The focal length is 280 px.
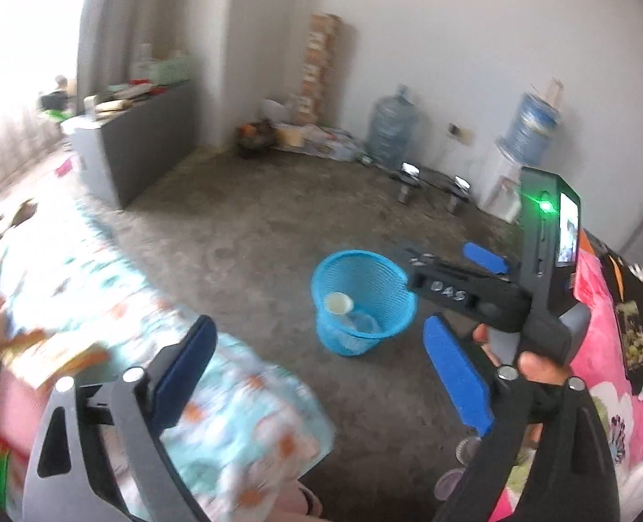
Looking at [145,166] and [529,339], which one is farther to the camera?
[145,166]

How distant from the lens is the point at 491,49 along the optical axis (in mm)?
987

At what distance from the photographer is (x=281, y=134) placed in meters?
1.34

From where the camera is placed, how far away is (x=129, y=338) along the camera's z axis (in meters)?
0.21

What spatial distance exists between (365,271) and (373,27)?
1.42 m

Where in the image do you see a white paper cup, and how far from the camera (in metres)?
[338, 304], 0.760 metres

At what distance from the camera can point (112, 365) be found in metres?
0.19

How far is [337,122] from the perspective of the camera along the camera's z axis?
5.384 ft

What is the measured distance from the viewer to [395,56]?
1234mm

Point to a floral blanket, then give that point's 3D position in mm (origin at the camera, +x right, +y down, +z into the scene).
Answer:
(230, 416), at (-72, 127, 189)

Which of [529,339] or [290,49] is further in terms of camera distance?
[290,49]

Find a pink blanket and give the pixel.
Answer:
[609, 362]

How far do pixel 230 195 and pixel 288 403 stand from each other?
3.522 feet

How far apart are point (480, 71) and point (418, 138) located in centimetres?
60.9

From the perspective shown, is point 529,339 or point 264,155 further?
point 264,155

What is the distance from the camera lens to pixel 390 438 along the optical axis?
621mm

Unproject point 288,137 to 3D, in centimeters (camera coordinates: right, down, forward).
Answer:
(-17.5, -64.8, 134.6)

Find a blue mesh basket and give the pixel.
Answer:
(362,302)

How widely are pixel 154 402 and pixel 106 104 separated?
1248 mm

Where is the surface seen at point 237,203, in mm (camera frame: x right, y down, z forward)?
(-355, -242, 1114)

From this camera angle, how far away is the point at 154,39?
0.84 metres
